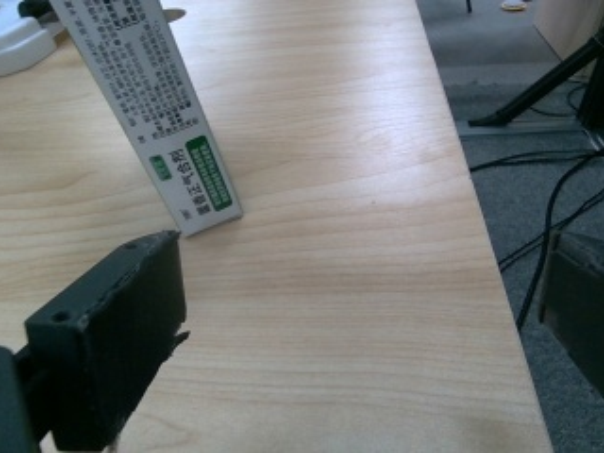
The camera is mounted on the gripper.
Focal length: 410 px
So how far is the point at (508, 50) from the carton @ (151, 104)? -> 188.9 cm
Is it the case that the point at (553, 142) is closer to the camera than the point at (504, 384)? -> No
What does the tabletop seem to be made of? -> It seems to be made of light wood or a wood-look laminate.
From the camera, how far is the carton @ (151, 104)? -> 14.3 cm
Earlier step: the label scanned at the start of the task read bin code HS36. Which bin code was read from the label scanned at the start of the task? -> The bin code was HS36.
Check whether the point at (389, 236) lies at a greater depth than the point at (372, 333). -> Yes
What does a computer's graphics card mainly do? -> It processes and renders images for display on a screen.
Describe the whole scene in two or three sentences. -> A pale tabletop with a wavy grain pattern fills most of the view, with a narrow white and green box printed with Chinese text near the upper left. Dark gripper jaws reach in from the left and right edges. To the right of the table, black cables lie on a grey floor.
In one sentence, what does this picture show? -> It shows a robot gripper's dark jaws over a light table that holds a slim white and green printed box.
